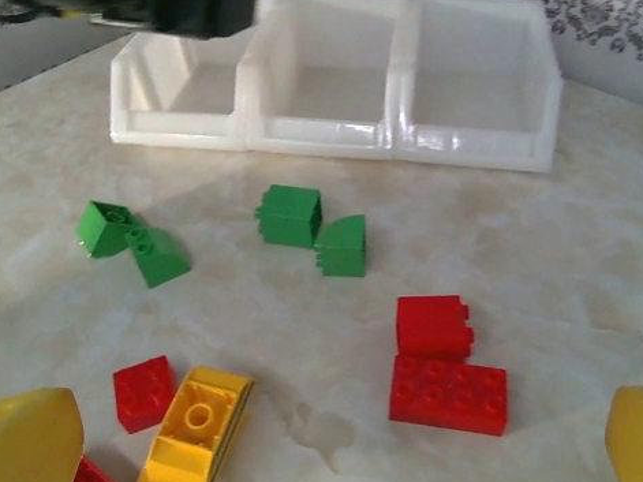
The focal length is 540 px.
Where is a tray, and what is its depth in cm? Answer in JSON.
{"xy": [331, 138], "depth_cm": 43.1}
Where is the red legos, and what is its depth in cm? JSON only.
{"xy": [449, 392], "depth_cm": 29.3}
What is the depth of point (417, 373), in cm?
30.1
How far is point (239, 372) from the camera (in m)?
0.330
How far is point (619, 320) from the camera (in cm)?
34.1
